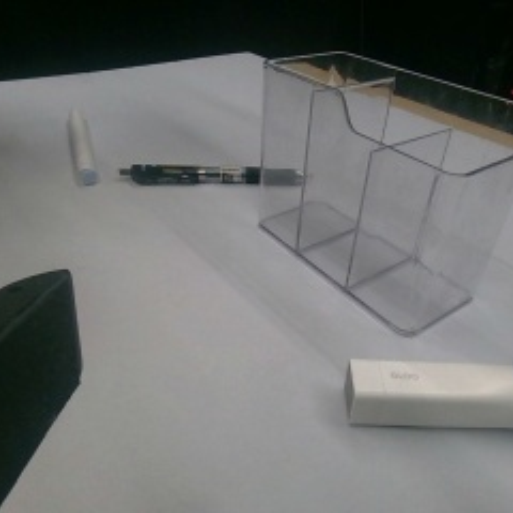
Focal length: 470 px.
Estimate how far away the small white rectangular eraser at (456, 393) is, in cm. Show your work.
Physical span ≈ 2.4 cm
Edges: (455, 426), (457, 364)
Span in the image = √((457 − 455)² + (426 − 364)²) = 62 px
Depth = focal length × physical span / span in the image = 470 × 2.4 / 62 = 18.2 cm
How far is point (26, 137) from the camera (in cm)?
41.0
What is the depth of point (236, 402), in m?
0.191
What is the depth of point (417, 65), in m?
1.585
